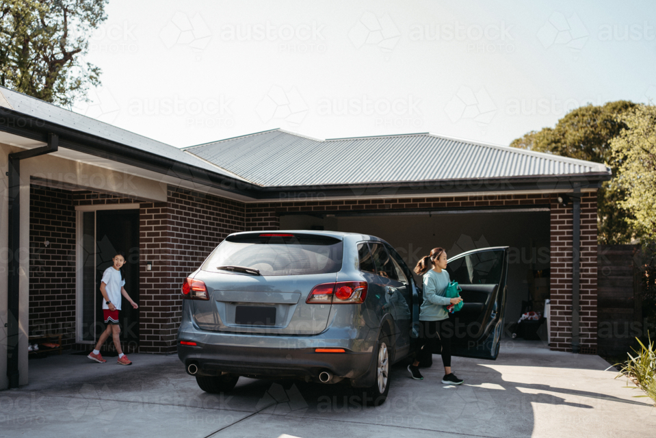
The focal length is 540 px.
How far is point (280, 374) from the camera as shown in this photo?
172 inches

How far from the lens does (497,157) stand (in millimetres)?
10428

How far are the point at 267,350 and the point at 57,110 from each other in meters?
5.26

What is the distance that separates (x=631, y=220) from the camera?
22.0 meters

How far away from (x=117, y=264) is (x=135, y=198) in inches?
37.7

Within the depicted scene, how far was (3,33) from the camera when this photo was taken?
21530 mm

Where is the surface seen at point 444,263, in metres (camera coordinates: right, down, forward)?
(1.28, 0.49, 5.94)

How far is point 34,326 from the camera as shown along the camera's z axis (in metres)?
8.10

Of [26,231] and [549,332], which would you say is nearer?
[26,231]

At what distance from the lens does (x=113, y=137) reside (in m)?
7.30

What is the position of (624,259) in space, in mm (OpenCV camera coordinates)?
(4863, 668, 8840)

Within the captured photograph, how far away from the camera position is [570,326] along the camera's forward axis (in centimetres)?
860

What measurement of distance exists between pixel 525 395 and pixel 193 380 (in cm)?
356

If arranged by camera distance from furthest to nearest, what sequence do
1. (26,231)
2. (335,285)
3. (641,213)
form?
1. (641,213)
2. (26,231)
3. (335,285)

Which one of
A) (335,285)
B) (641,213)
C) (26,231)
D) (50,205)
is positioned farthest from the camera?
(641,213)

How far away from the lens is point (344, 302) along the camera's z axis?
4.39 meters

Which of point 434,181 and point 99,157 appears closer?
point 99,157

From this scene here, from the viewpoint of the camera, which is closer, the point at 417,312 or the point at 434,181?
the point at 417,312

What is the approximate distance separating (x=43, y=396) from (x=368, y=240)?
3.56 m

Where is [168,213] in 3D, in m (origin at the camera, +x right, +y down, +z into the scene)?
(-2.40, -0.09, 8.13)

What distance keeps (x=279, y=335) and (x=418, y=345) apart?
2514mm

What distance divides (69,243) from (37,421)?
16.1 ft

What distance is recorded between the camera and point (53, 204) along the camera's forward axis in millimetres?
8473
